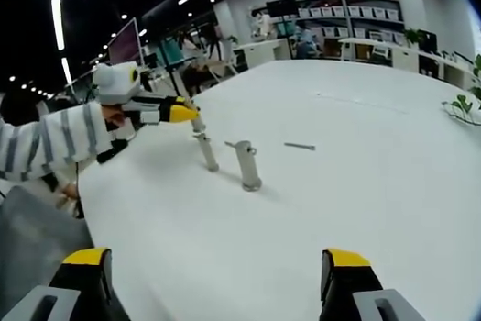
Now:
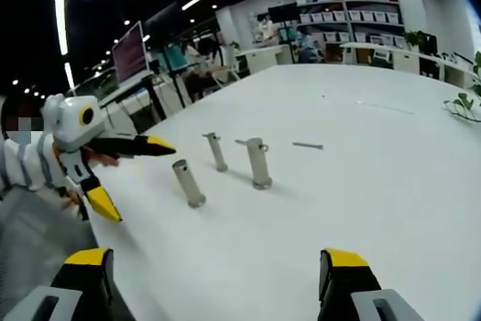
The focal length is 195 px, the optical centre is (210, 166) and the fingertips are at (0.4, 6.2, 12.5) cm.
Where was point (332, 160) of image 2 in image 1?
[325, 162]
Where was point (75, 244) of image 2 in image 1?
[72, 243]
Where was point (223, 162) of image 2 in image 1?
[214, 162]
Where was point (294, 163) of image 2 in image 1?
[285, 164]
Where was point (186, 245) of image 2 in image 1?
[177, 246]
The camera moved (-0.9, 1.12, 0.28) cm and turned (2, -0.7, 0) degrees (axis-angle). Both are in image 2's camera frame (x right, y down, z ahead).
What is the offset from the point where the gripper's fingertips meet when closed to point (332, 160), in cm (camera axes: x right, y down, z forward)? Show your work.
Match in image 1: (325, 162)
Lens distortion: too large to triangulate
Depth by eye: about 24.1 cm
Right of the camera: about 17.4 cm
Down from the camera: about -0.9 cm
Offset = (right, down, depth) - fingertips = (17.4, -0.9, 24.1) - (0.4, 6.2, 12.5) = (17.0, -7.1, 11.6) cm
Is that point where the fingertips would close? no
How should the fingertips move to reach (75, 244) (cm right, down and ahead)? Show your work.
Match in image 1: (72, 243)
Lens distortion: too large to triangulate
Depth by eye: about 24.0 cm
Right of the camera: about -21.7 cm
Down from the camera: about 12.4 cm
Offset = (right, down, depth) - fingertips = (-21.7, 12.4, 24.0) - (0.4, 6.2, 12.5) = (-22.1, 6.2, 11.5) cm
Is that point where the fingertips would close? no
